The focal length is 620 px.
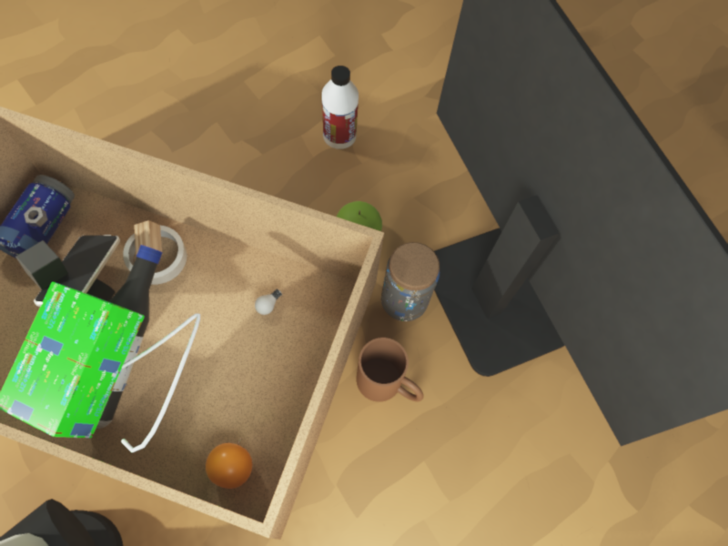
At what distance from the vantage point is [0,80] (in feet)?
3.650

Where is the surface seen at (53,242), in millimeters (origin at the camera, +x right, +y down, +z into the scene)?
(-496, -49, 985)

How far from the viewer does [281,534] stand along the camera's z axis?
815 mm

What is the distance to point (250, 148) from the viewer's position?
42.44 inches

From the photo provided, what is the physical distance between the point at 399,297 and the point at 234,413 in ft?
0.954

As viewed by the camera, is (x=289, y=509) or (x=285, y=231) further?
(x=285, y=231)

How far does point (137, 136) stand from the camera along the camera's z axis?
1077 mm

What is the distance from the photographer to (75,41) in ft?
3.796

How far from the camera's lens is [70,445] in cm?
86.1

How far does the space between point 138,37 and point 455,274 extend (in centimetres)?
74.8

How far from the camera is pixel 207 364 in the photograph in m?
0.917

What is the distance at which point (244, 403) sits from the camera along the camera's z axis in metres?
0.896

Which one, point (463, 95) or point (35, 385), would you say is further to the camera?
point (463, 95)

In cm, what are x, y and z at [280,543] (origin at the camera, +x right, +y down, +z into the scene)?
(-11.1, 36.2, 82.6)

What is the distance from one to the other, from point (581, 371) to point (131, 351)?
582 millimetres

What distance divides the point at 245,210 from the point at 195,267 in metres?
0.155

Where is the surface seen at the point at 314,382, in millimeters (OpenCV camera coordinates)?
(-73, 162, 913)

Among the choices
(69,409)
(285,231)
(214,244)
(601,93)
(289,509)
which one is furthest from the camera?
(214,244)

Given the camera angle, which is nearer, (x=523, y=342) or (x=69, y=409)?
(x=69, y=409)

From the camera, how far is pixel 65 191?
969mm

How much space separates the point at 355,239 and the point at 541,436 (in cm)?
39.5

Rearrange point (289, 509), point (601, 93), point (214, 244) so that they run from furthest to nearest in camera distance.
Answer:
point (214, 244) > point (289, 509) > point (601, 93)

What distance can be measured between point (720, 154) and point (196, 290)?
3.129 ft
